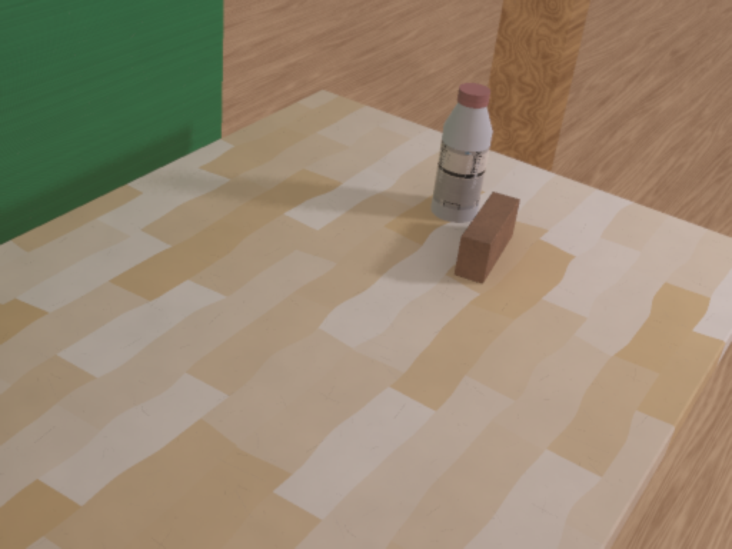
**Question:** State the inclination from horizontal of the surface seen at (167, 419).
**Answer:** Roughly 0 deg

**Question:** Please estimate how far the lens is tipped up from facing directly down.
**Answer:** Roughly 56 deg

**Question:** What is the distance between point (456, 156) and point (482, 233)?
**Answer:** Roughly 10 centimetres

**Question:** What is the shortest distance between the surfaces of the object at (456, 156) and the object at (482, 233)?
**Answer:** Roughly 2 centimetres

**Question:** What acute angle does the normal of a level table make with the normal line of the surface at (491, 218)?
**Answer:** Roughly 0 deg

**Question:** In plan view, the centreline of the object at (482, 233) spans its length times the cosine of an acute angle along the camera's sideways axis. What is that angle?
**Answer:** Roughly 67 deg

